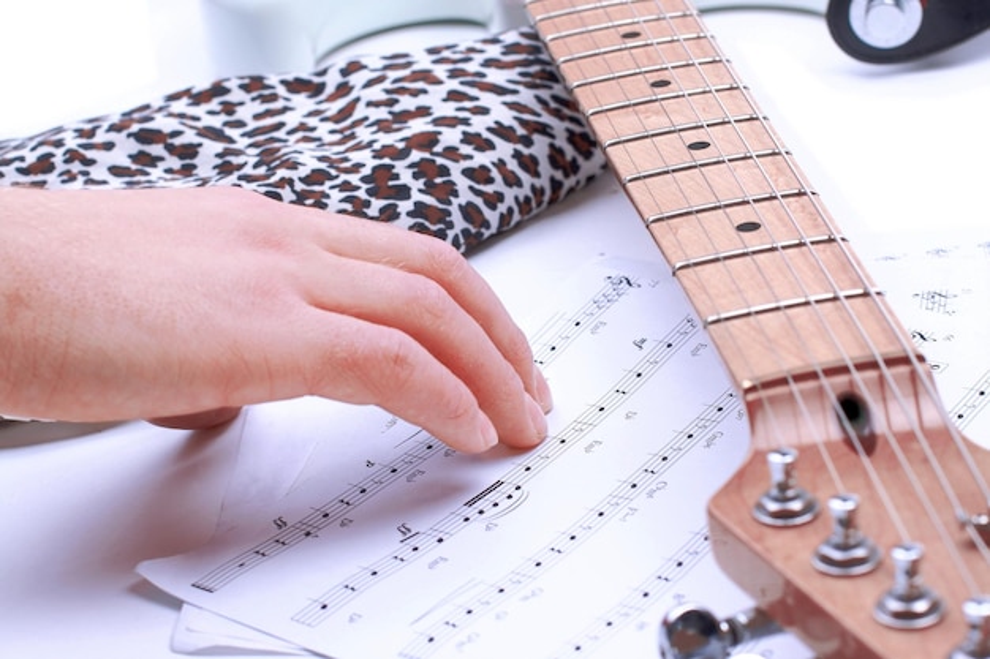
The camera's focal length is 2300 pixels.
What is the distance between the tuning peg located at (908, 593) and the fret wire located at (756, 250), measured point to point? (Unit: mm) 141
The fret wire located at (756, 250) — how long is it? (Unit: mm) 45
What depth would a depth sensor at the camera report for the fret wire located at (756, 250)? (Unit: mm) 588
